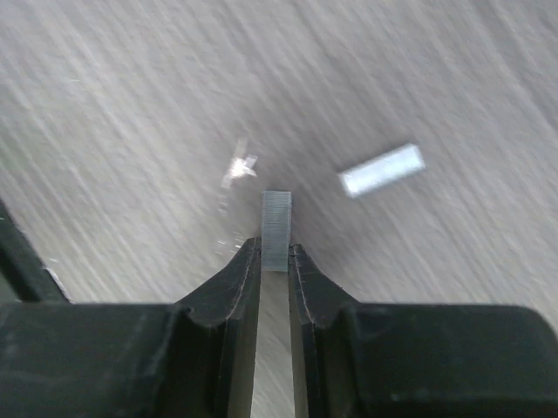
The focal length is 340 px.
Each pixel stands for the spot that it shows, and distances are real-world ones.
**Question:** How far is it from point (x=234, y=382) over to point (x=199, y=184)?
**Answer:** 4.0 inches

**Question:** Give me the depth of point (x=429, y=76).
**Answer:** 5.8 inches

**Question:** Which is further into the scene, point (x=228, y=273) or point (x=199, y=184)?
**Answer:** Point (x=199, y=184)

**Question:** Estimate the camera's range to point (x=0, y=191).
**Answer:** 6.1 inches

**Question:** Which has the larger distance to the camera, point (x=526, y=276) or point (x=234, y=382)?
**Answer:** Point (x=526, y=276)

